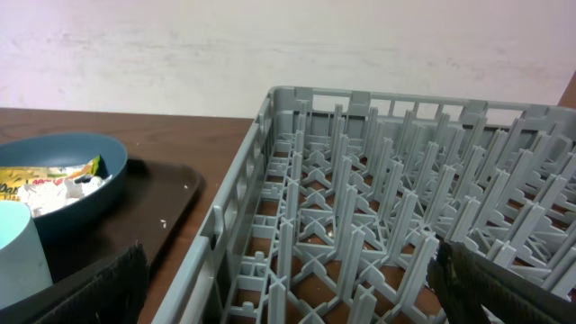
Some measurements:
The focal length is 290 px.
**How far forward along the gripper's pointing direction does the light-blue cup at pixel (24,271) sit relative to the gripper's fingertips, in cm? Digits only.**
9.0

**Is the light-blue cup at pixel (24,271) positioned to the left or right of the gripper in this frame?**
left

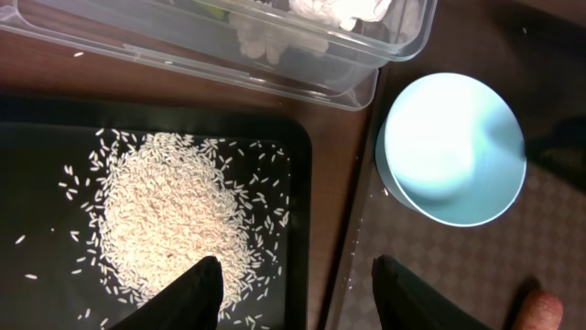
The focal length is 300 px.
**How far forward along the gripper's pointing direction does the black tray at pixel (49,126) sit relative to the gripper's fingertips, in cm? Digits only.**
14.7

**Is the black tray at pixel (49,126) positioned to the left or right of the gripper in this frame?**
left

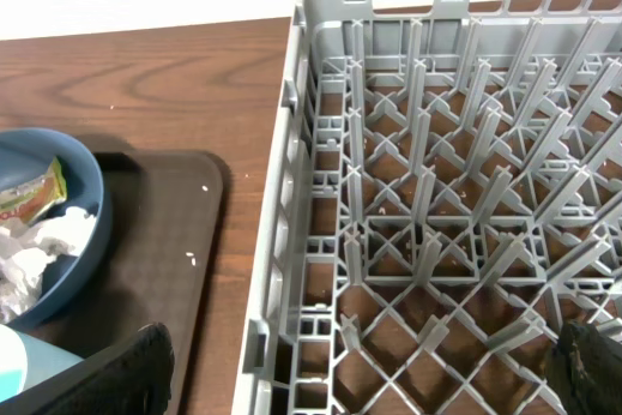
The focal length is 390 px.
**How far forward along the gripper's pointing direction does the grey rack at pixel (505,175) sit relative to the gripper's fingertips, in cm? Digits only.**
18.4

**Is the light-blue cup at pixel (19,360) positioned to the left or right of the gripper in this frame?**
left

